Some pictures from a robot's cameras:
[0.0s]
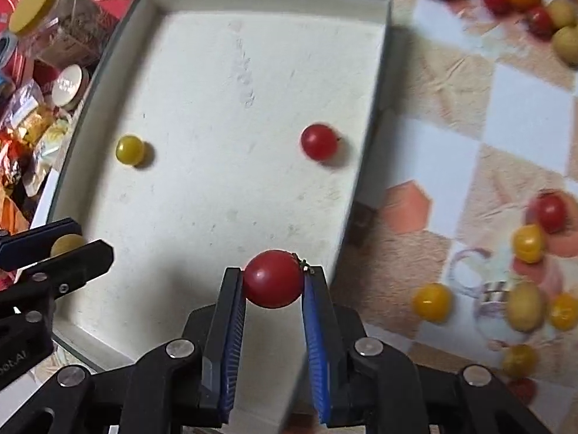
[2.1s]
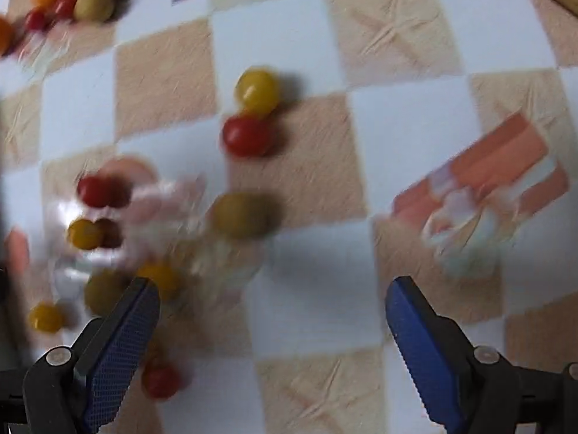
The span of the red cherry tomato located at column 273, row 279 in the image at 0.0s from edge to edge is 20mm.
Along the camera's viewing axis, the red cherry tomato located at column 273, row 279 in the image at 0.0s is 115mm out.
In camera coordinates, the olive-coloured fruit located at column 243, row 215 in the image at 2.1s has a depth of 159mm.
